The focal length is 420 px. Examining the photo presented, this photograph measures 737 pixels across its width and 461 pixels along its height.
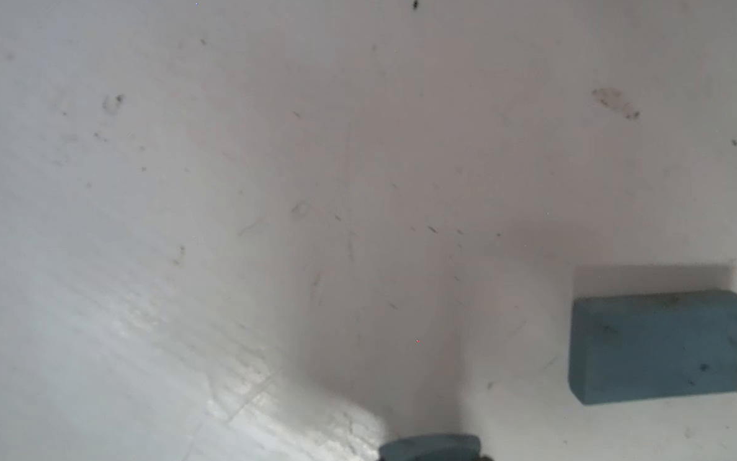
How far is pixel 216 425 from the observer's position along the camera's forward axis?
4.24 inches

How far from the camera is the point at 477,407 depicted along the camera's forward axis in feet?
0.356

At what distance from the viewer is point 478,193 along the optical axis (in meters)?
0.098

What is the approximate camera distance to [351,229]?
0.100 metres

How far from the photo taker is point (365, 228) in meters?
0.100

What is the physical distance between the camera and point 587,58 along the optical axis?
9.3 centimetres

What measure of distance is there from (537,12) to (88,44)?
0.312ft

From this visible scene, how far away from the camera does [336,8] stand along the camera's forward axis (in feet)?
0.303

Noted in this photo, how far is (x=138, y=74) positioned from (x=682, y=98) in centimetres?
12.4

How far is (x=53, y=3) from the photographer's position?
9.3cm

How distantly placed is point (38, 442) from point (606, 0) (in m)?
0.163

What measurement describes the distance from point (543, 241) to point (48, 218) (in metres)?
0.112

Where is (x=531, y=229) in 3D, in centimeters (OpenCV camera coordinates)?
(4.1, 0.0, 10.0)

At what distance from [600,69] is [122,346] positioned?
0.127 m

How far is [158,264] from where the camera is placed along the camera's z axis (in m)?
0.101

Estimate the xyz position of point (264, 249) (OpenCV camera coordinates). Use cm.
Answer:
(-2.3, 0.4, 10.0)

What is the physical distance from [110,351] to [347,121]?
0.241 feet

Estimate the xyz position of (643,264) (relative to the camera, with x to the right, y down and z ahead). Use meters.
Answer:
(0.072, 0.008, 0.101)
